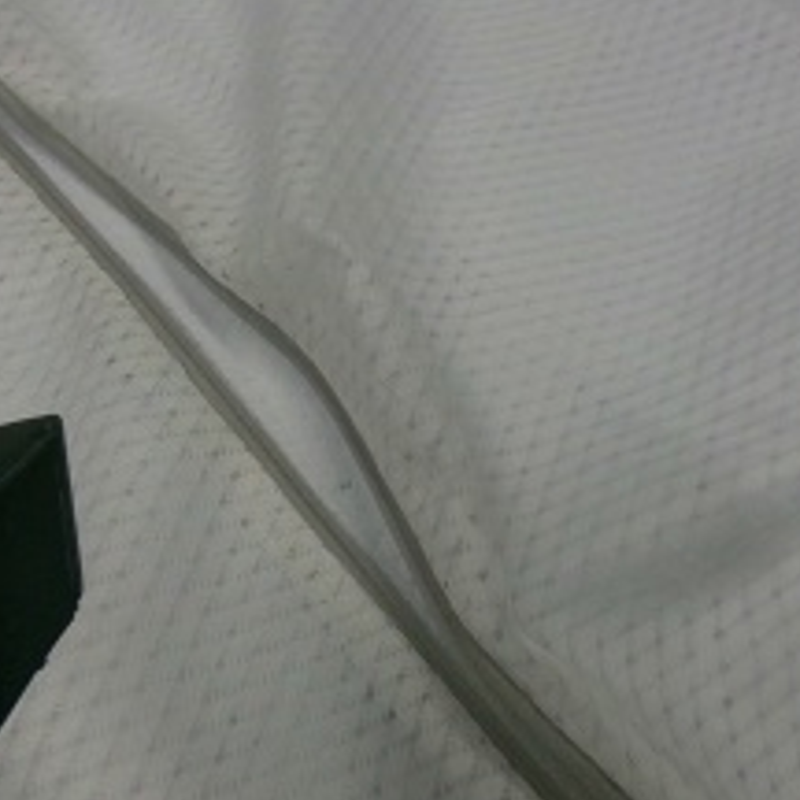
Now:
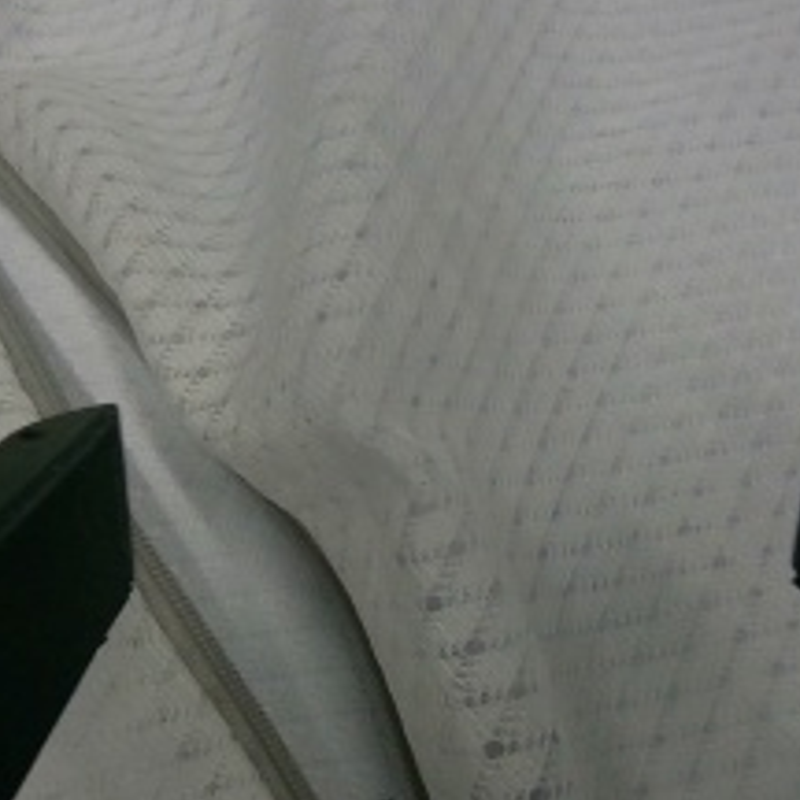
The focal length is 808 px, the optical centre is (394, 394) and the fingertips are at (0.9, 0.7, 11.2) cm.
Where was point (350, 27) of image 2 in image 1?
[297, 61]
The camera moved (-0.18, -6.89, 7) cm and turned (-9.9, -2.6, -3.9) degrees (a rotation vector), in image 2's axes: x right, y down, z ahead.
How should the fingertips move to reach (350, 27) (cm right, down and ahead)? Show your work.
In image 1: (297, 61)
Lens distortion: small
Corrected for the turn = (297, 61) rotated by (9.9, 2.6, 3.9) degrees = (357, -120)
Parallax in y = -120 - 27 = -147 px
Pixels from centre = -120 - 394 = -514 px
Depth = (focal length × move down - pixels from centre × move ahead) / parallax = (808 × (-6.89) - (-514) × 7) / (-147) = (-5567.12 - (-3598)) / (-147) = -1969.12 / (-147) = 13.4 cm
Right of the camera = (x - centre x) × depth / focal length = (350 - 394) × 13.4 / 808 = -0.7 cm
Down from the camera = (y - centre y) × depth / focal length = (27 - 394) × 13.4 / 808 = -6.1 cm
Offset = (right, down, depth) - fingertips = (-0.7, -6.1, 13.4) - (0.9, 0.7, 11.2) = (-1.6, -6.8, 2.2) cm
Is that point where the fingertips would close? no
